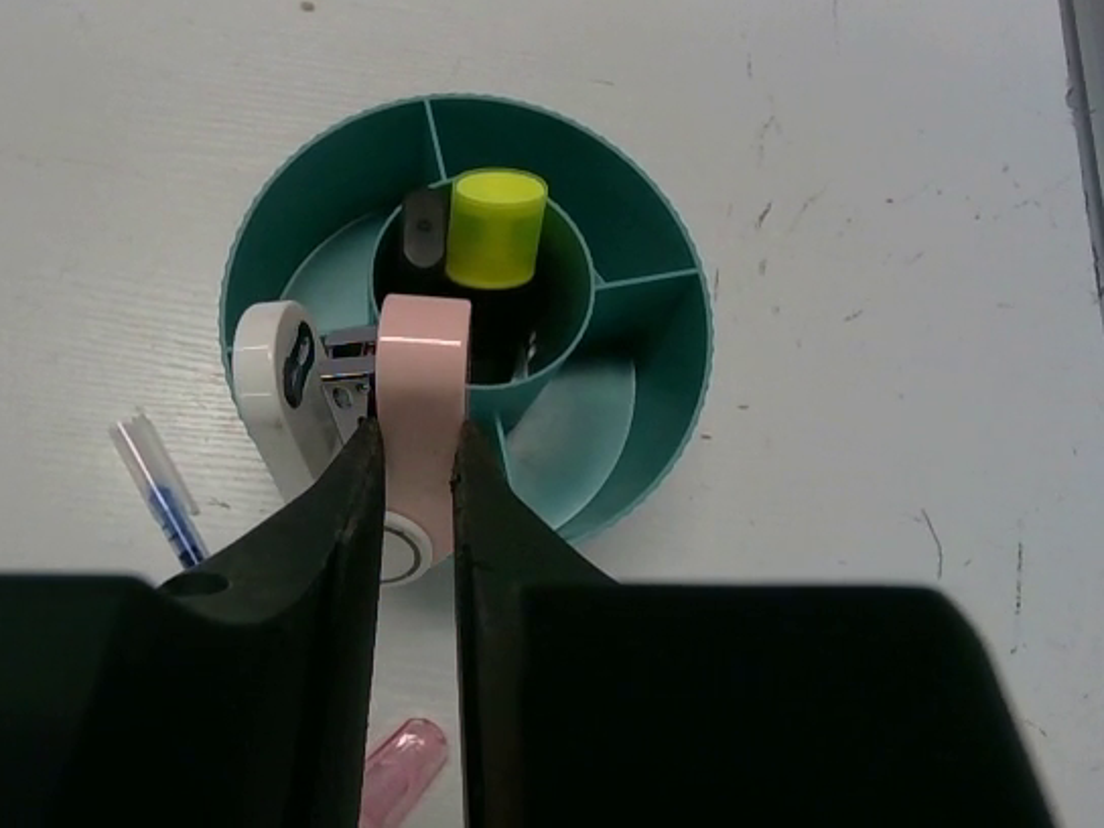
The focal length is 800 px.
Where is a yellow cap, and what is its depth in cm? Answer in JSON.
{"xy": [498, 203], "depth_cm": 21.1}
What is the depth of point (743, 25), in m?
0.40
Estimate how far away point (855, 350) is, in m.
0.35
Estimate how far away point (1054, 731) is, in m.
0.31
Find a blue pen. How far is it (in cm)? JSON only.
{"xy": [141, 447], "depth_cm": 30.7}
